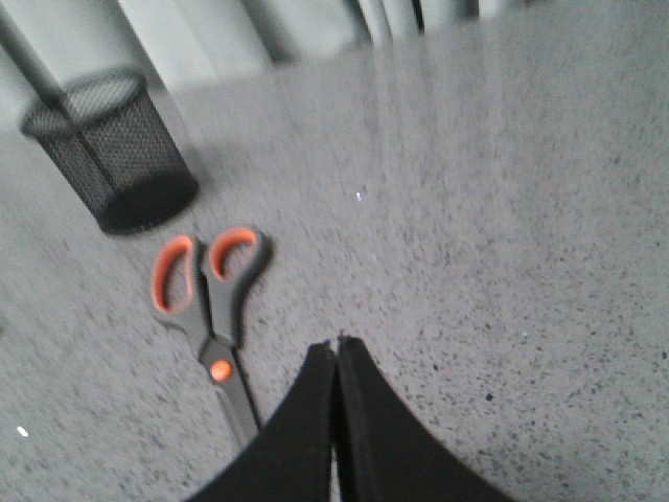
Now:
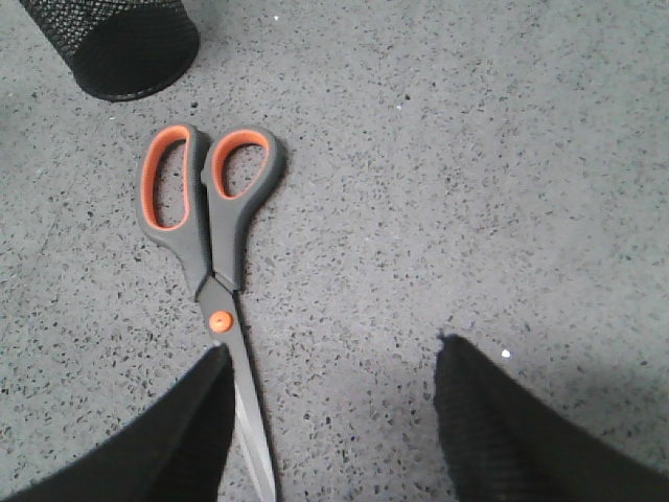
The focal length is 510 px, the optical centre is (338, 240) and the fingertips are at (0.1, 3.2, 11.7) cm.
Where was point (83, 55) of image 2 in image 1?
[105, 209]
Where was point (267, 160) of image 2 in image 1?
[254, 247]
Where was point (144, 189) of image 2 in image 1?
[154, 287]
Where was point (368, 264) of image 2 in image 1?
[346, 306]
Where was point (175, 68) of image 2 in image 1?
[178, 204]
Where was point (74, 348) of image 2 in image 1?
[92, 422]
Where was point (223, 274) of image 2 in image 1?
[222, 334]
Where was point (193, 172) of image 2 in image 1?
[195, 267]
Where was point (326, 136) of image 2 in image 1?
[302, 224]
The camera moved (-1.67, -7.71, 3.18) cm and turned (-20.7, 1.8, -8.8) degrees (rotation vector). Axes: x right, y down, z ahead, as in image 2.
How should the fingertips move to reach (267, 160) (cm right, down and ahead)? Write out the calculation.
Same point in image 1: (254, 247)
Lens distortion: small
With the camera's turn undone = (254, 247) rotated by (20.7, -1.8, 8.8) degrees = (246, 40)
Shift in y = 40 - 160 = -120 px
Pixels from centre = 40 - 240 = -200 px
Depth = (focal length · move down - pixels from centre · move ahead) / shift = (510 · (-7.71) - (-200) · 3.18) / (-120) = (-3932.1 - (-636)) / (-120) = -3296.1 / (-120) = 27.5 cm
Right of the camera = (x - centre x) · depth / focal length = (267 - 338) · 27.5 / 510 = -3.8 cm
Down from the camera = (y - centre y) · depth / focal length = (160 - 240) · 27.5 / 510 = -4.3 cm
From the fingertips = (right, down, depth) - fingertips = (-3.8, -4.3, 27.5) - (0.1, 3.2, 11.7) = (-3.9, -7.5, 15.8) cm
Between the fingers? no
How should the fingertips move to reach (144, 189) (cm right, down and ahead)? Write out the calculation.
Same point in image 1: (154, 287)
Lens distortion: small
With the camera's turn undone = (154, 287) rotated by (20.7, -1.8, 8.8) degrees = (136, 67)
Shift in y = 67 - 189 = -122 px
Pixels from centre = 67 - 240 = -173 px
Depth = (focal length · move down - pixels from centre · move ahead) / shift = (510 · (-7.71) - (-173) · 3.18) / (-122) = (-3932.1 - (-550.14)) / (-122) = -3381.96 / (-122) = 27.7 cm
Right of the camera ≈ -10.4 cm
Down from the camera ≈ -2.7 cm
From the fingertips = (right, down, depth) - fingertips = (-10.4, -2.7, 27.7) - (0.1, 3.2, 11.7) = (-10.5, -5.9, 16.0) cm
Between the fingers? no
